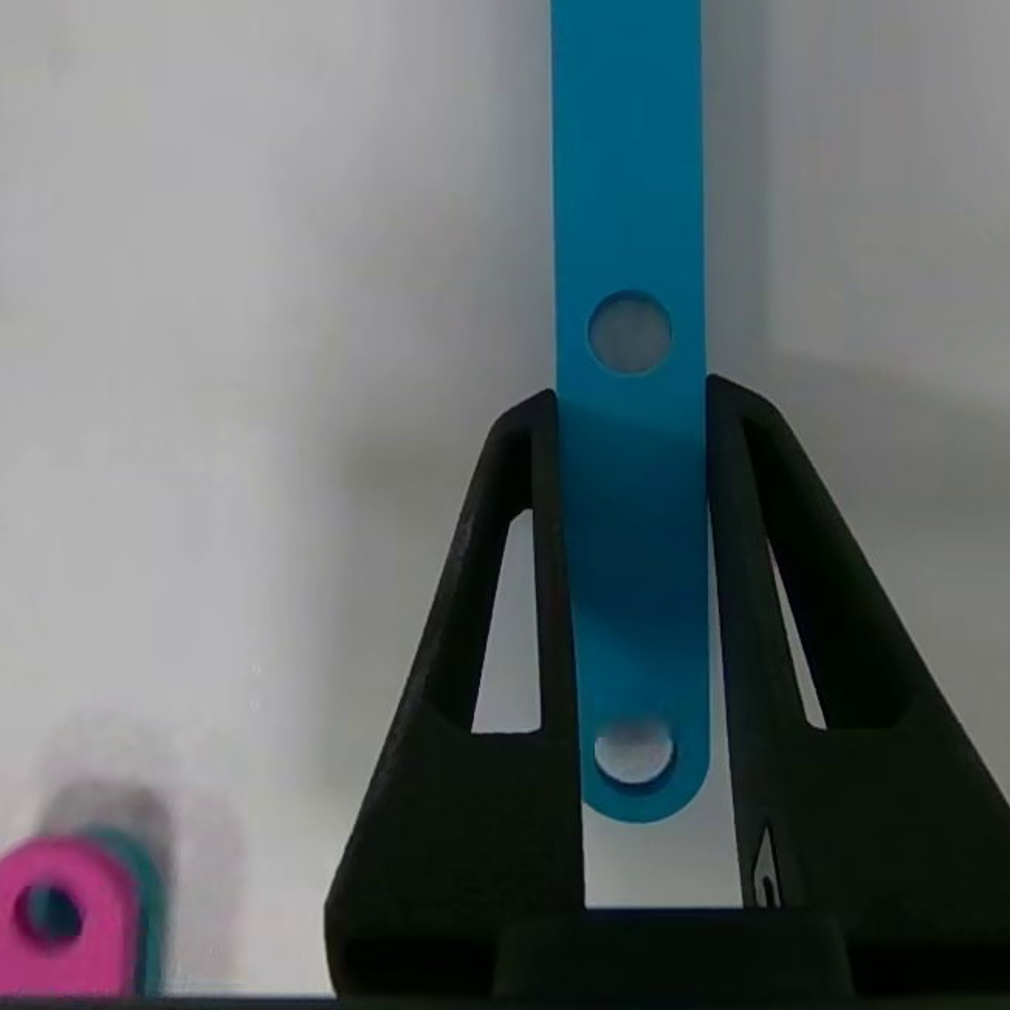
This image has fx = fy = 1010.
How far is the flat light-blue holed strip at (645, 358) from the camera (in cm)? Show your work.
True span ≈ 1.8 cm
Opposite edges: (556, 359), (704, 358)
Span in the image = √((704 - 556)² + (359 - 358)²) = 148 px
Distance from the camera = focal length · true span / span in the image = 1010 · 1.8 / 148 = 12.3 cm
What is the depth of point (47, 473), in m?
0.14
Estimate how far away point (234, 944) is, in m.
0.14
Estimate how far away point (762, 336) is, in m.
0.13
